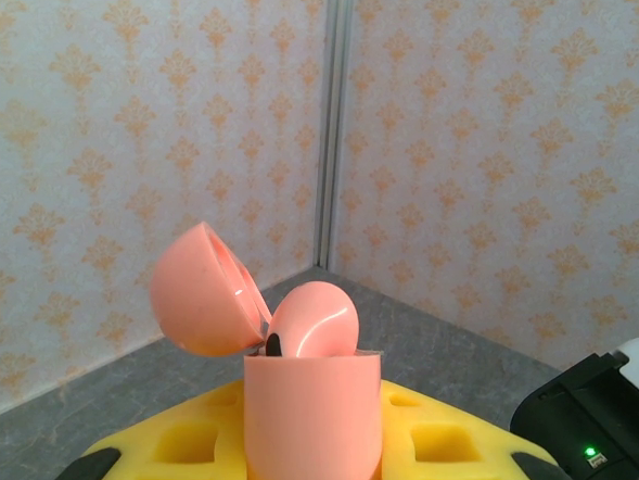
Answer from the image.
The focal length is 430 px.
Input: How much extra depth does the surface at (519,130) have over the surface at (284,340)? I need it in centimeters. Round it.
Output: ~61cm.
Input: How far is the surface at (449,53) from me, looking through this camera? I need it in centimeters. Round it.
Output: ~72cm.
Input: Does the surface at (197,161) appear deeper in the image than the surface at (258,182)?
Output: No.
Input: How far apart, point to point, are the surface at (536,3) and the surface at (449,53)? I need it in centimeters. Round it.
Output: ~14cm.
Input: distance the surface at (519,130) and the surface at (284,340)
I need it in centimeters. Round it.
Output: ~72cm.
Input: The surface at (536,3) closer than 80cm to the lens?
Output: Yes.
